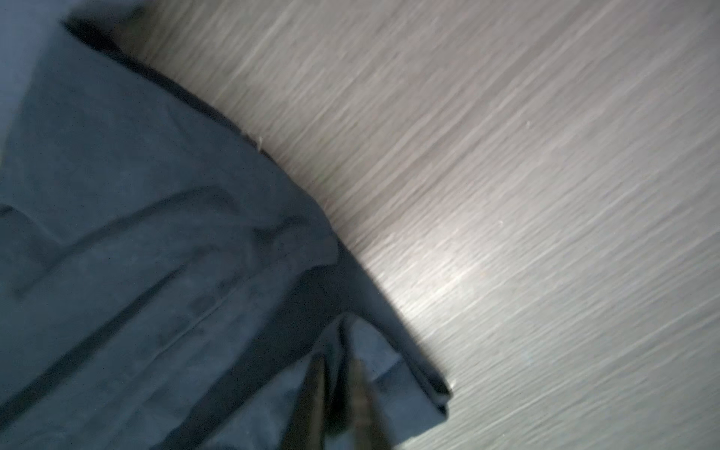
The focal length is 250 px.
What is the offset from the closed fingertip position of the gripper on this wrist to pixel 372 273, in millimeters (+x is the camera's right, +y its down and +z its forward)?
(14, -27, 38)

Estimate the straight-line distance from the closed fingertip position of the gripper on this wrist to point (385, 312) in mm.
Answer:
46

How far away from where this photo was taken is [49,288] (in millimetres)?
132

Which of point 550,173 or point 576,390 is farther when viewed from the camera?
point 576,390

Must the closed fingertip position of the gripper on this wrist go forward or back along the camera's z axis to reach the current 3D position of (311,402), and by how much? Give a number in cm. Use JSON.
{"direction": "back", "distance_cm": 2.9}

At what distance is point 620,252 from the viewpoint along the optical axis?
120mm

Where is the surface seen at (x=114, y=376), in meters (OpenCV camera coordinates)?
(-0.133, 0.081, 0.143)

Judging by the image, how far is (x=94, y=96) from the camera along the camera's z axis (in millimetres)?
109

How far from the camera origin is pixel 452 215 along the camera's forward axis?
12.2cm

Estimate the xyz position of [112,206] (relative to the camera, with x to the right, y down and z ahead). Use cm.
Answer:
(-11.2, -0.8, 12.0)

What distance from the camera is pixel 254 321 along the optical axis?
5.31 inches

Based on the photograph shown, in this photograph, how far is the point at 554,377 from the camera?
0.456ft

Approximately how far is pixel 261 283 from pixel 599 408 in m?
0.199

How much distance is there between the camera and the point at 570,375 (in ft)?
0.453

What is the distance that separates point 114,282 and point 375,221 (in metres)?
0.137

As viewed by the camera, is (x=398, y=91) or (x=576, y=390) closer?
(x=398, y=91)

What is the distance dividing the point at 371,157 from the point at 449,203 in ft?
0.140

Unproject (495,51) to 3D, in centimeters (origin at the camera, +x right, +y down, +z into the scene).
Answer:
(6.2, -6.8, 10.5)

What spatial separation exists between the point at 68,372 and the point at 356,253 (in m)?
0.176

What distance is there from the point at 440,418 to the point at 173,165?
190 mm

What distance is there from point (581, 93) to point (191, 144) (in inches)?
6.74

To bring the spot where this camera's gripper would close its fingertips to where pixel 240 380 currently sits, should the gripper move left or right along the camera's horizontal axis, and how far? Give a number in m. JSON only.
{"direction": "left", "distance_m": 0.060}

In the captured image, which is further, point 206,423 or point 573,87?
point 206,423

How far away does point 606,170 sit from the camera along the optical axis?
4.42 inches

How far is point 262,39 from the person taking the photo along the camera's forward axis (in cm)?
11.0
